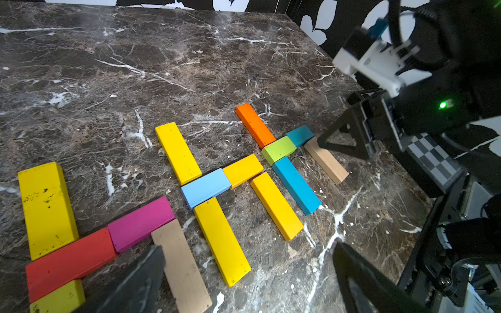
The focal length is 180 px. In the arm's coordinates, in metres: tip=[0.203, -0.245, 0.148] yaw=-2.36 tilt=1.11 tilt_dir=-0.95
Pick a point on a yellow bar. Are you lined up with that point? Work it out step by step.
Yellow bar: pixel (220, 240)
Spot straight below the gripper: (210, 268)
Offset right in the picture ≈ 0.007 m
Offset up in the picture ≈ 0.025 m
Picture right, in the arm's axes = (cos(yaw), sin(yaw)) = (cos(-2.36), sin(-2.36)) = (-0.710, -0.704)
Picture up, in the arm's axes = (-sin(yaw), cos(yaw)) = (0.704, -0.710)
Move = offset right × picture right + offset up × picture up = 0.007 × (-0.710, -0.704) + 0.025 × (0.704, -0.710) = (0.013, -0.023) m
Goal = tip + move = (0.203, -0.245) + (0.013, -0.023) = (0.216, -0.268) m
Length of the move = √(0.013² + (-0.023)²) = 0.026 m
Lined up (within 0.02 m)? 0.026 ≥ 0.02, so no
